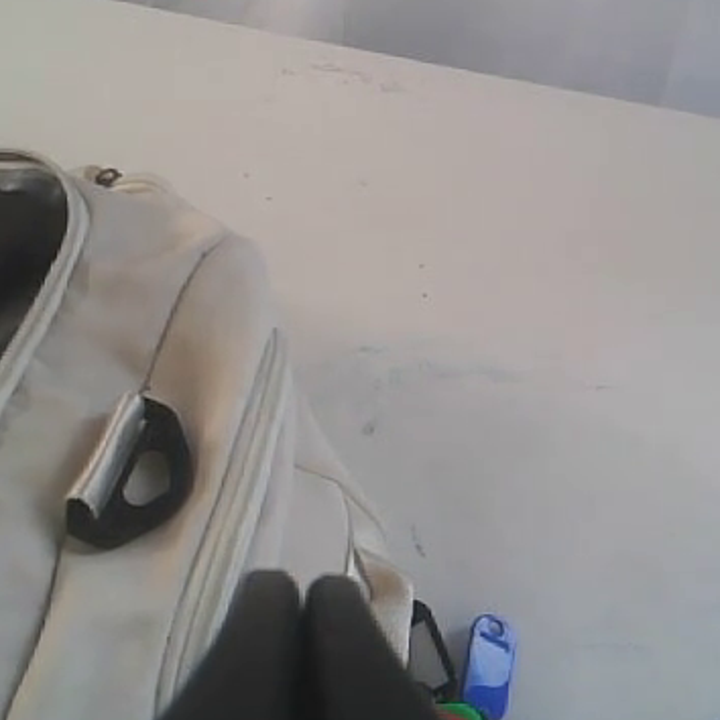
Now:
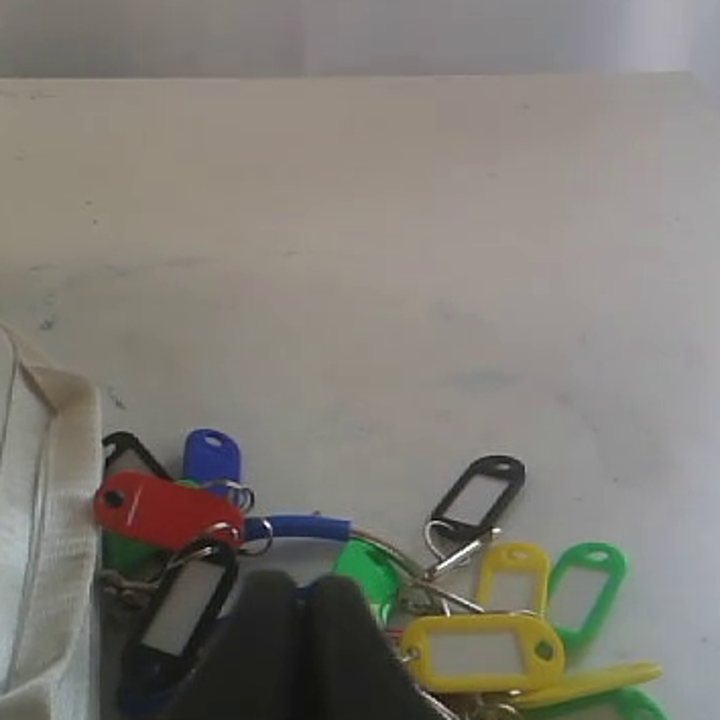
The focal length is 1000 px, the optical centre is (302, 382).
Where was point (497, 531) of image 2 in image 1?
out of view
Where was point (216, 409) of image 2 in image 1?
[500, 583]
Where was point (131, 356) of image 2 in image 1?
[435, 492]
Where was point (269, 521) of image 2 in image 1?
out of view
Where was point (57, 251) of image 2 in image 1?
[386, 329]
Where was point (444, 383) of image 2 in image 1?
[716, 613]
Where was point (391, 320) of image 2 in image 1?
[683, 511]
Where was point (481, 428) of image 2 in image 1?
out of view
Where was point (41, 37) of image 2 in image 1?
[405, 0]
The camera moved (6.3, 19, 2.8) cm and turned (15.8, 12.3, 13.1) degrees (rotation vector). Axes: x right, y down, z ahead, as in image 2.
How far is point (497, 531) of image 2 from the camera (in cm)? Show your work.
Match in image 1: out of view, so can't triangulate
Depth by eye ≈ 33.9 cm
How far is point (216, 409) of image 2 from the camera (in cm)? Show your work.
Match in image 1: (500, 583)
Lens distortion: small
Without the rotation = (500, 583) rotated by (-15.8, -12.3, -13.1) degrees = (368, 853)
Disparity in y = 853 - 409 = 444 px
Pixels from centre = 853 - 382 = 471 px
Depth = (focal length × move down - pixels from centre × move ahead) / disparity = (1000 × 19 - 471 × 2.8) / 444 = (19000 - 1318.8) / 444 = 17681.2 / 444 = 39.8 cm
